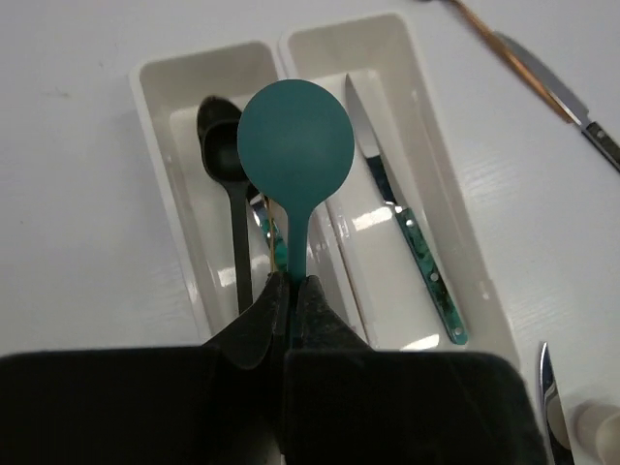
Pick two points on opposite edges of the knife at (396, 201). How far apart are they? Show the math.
Actual size ≈ 22.6 cm
Endpoints: (346, 83), (457, 344)
Apparent size = √((457 - 346)² + (344 - 83)²) = 284 px
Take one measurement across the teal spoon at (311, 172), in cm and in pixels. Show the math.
Actual size ≈ 3.1 cm
Endpoints: (264, 193), (352, 156)
Apparent size = √((352 - 264)² + (193 - 156)²) = 95 px
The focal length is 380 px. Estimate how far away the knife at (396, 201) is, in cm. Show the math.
Distance from the camera = focal length × actual size / apparent size = 380 × 22.6 / 284 = 30.2 cm
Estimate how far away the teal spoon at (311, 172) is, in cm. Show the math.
Distance from the camera = focal length × actual size / apparent size = 380 × 3.1 / 95 = 12.4 cm
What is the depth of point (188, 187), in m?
0.290
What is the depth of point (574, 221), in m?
0.331
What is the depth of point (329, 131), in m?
0.121
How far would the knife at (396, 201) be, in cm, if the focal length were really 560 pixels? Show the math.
Distance from the camera = focal length × actual size / apparent size = 560 × 22.6 / 284 = 44.6 cm
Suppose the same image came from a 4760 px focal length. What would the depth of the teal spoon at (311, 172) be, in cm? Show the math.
Distance from the camera = focal length × actual size / apparent size = 4760 × 3.1 / 95 = 155.3 cm
